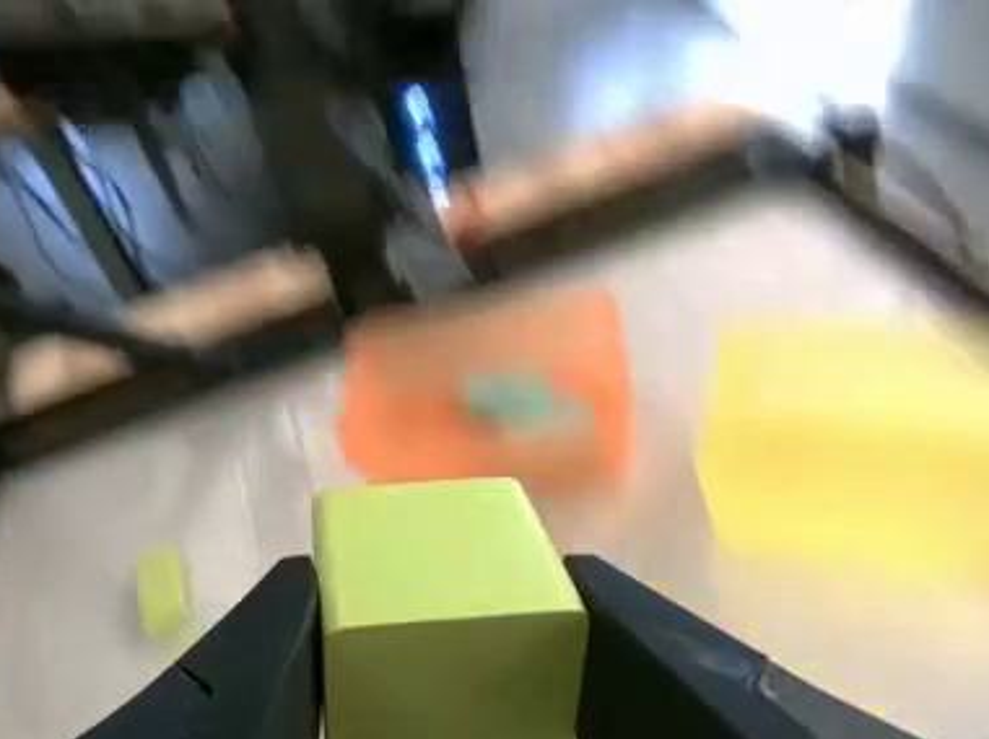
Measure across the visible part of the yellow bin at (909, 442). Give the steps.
True span ≈ 14.0 cm
Edges: (909, 574), (912, 325)
Span in pixels = √((912 − 909)² + (574 − 325)²) = 249 px
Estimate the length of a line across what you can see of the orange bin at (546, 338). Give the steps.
True span ≈ 18.8 cm
Edges: (346, 391), (629, 391)
Span in pixels = 629 − 346 = 283 px
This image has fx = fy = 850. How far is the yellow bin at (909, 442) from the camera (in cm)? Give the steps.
Distance = focal length × true span / span in pixels = 850 × 14.0 / 249 = 47.8 cm
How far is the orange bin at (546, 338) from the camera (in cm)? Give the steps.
Distance = focal length × true span / span in pixels = 850 × 18.8 / 283 = 56.5 cm
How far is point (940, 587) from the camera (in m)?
0.435
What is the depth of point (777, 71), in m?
2.476
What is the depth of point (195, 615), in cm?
56.4
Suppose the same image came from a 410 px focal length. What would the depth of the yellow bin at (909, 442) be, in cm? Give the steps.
Distance = focal length × true span / span in pixels = 410 × 14.0 / 249 = 23.1 cm
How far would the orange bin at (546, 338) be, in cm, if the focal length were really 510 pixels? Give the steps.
Distance = focal length × true span / span in pixels = 510 × 18.8 / 283 = 33.9 cm
